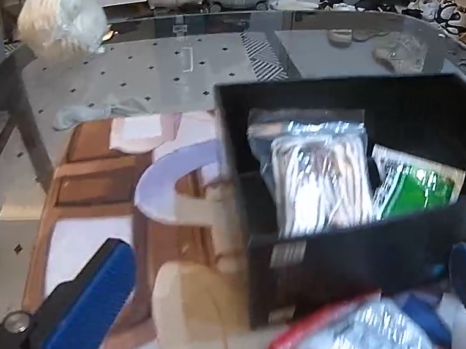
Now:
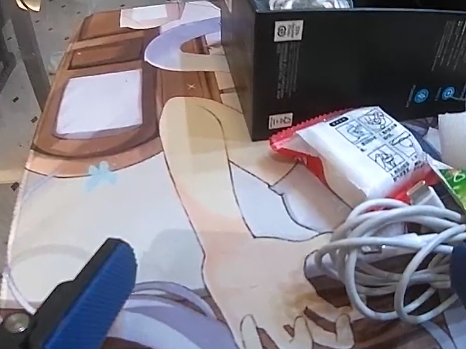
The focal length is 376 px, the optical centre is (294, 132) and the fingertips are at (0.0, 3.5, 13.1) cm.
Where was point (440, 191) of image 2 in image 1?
out of view
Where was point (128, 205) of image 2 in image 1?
out of view
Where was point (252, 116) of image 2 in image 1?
[250, 312]
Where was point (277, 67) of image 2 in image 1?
[276, 278]
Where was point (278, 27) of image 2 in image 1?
[276, 253]
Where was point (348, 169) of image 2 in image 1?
out of view
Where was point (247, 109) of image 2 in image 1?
[246, 298]
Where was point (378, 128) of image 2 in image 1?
[386, 333]
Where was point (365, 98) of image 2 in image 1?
[375, 280]
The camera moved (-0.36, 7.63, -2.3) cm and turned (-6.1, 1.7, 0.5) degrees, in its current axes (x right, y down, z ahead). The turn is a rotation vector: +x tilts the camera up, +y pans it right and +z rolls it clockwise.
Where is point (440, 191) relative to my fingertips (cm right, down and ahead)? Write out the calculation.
In image 1: out of view, so can't triangulate
Estimated depth: about 15.5 cm
Right of the camera: about 6.4 cm
Down from the camera: about 2.6 cm
From the fingertips = (right, down, depth) - fingertips = (6.4, 2.6, 15.5) - (0.0, 3.5, 13.1) = (6.4, -0.9, 2.4) cm
Would closing now pinch that exact spot? no
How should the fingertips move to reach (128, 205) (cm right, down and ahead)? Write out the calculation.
In image 1: out of view, so can't triangulate
Estimated depth: about 16.1 cm
Right of the camera: about -7.7 cm
Down from the camera: about 3.4 cm
From the fingertips = (right, down, depth) - fingertips = (-7.7, 3.4, 16.1) - (0.0, 3.5, 13.1) = (-7.7, -0.1, 3.0) cm
Would closing now pinch that exact spot? no
